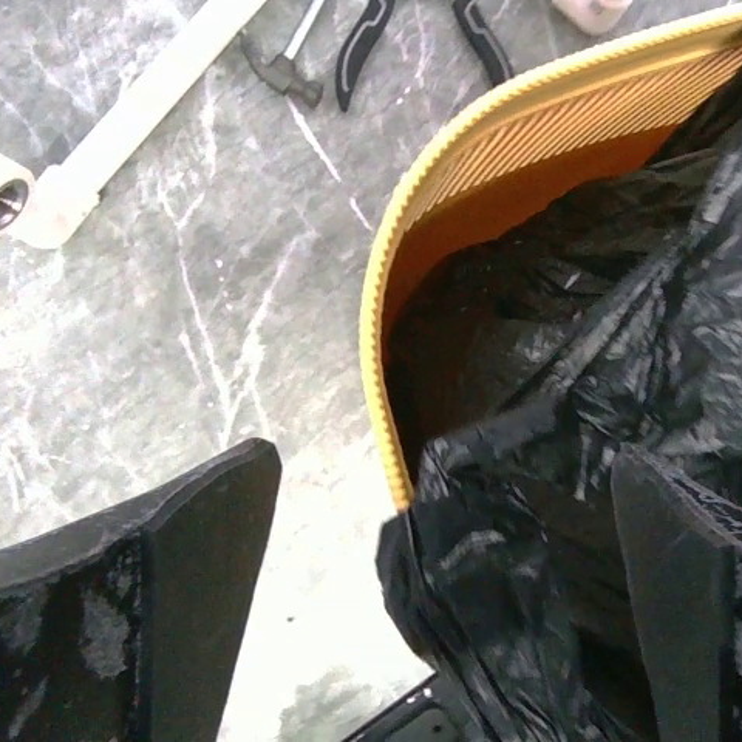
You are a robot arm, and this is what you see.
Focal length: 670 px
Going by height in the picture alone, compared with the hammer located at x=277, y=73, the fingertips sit lower.
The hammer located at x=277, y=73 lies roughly 39.6 centimeters from the fingertips.
